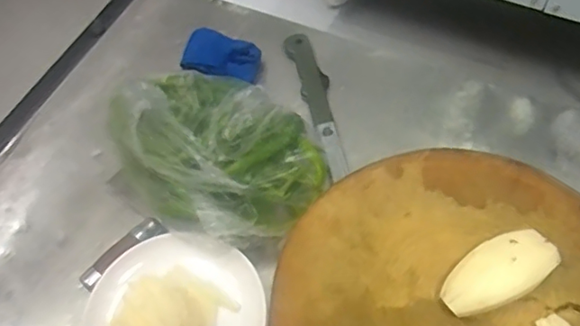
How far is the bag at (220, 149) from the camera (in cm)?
69.7
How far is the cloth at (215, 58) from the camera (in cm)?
83.6
